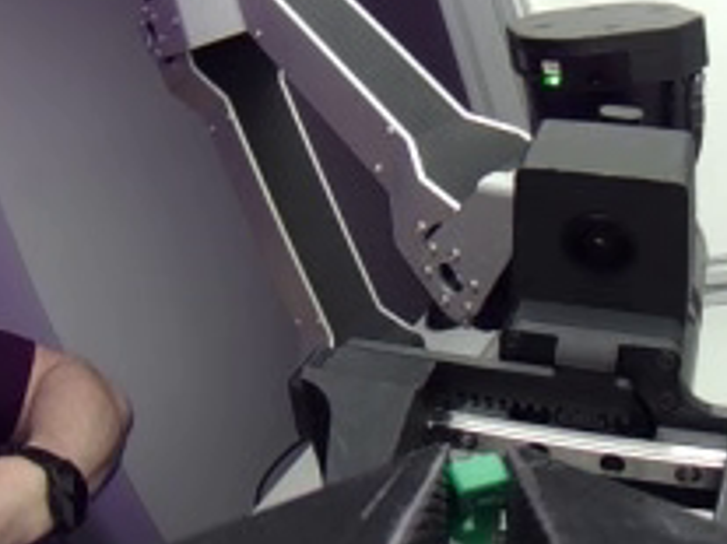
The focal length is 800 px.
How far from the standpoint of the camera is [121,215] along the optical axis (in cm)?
155.7

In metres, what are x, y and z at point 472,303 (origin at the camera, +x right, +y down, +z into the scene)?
(0.042, 0.012, 0.310)

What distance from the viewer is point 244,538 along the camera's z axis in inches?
2.48

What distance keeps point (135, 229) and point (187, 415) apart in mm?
399

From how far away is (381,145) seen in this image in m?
0.36

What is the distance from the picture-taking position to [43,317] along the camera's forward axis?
1376 millimetres

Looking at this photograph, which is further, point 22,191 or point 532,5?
point 22,191

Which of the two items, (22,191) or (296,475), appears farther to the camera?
(22,191)

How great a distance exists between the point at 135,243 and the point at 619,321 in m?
1.48

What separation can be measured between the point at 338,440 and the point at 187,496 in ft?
4.95

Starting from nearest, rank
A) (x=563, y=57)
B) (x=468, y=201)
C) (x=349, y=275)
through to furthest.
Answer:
(x=563, y=57) → (x=468, y=201) → (x=349, y=275)

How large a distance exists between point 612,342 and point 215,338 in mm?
1601

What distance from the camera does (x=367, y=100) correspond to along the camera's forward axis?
362 millimetres

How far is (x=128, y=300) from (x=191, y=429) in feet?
1.01

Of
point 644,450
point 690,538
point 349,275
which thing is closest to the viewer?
point 690,538

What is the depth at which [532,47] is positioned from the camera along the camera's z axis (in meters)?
0.24

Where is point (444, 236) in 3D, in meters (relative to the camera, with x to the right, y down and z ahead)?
(0.032, -0.014, 0.313)

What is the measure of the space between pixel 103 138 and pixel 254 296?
0.54 metres

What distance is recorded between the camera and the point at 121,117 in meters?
1.57

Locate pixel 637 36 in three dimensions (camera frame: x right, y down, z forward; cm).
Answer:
(7.9, -7.0, 21.8)

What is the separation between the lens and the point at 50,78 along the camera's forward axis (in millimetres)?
1425

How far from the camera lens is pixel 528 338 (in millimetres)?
203

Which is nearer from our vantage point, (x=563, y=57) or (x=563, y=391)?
(x=563, y=391)
